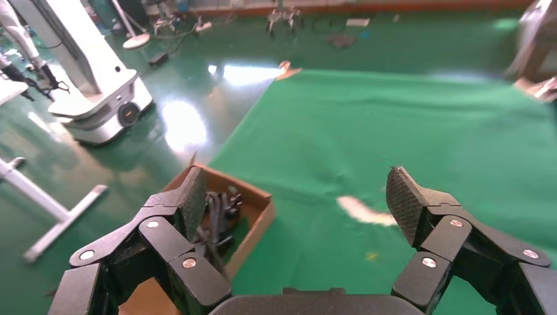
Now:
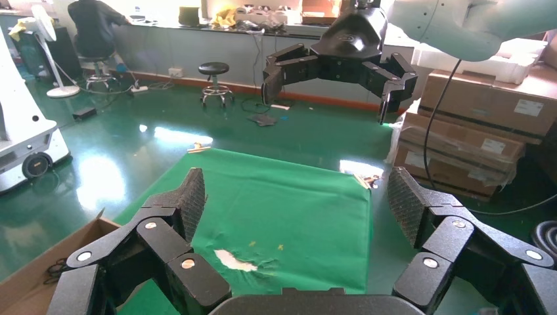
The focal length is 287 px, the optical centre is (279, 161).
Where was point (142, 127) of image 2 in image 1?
[211, 68]
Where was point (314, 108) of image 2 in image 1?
[400, 17]
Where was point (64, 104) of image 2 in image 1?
[140, 53]
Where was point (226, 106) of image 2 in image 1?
[296, 31]
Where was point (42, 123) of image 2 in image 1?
[124, 73]
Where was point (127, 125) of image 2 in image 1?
[197, 67]
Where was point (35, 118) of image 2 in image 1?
[117, 69]
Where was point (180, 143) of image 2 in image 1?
[253, 78]
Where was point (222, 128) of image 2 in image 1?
[294, 57]
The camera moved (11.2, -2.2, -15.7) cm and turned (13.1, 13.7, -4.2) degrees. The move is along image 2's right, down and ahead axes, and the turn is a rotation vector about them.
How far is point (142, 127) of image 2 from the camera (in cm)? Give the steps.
Same point in image 1: (211, 68)
Lens distortion: small
Without the rotation = (211, 68) rotated by (-13.1, -13.7, 4.2) degrees = (143, 125)
Disparity in y = 125 - 127 = -2 px, too small to triangulate
Estimated depth ≈ 274.5 cm
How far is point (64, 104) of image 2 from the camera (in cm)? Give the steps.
Same point in image 1: (140, 53)
Lens distortion: small
Without the rotation = (140, 53) rotated by (-13.1, -13.7, 4.2) degrees = (63, 100)
Disparity in y = 100 - 104 = -4 px, too small to triangulate
Estimated depth ≈ 312.8 cm
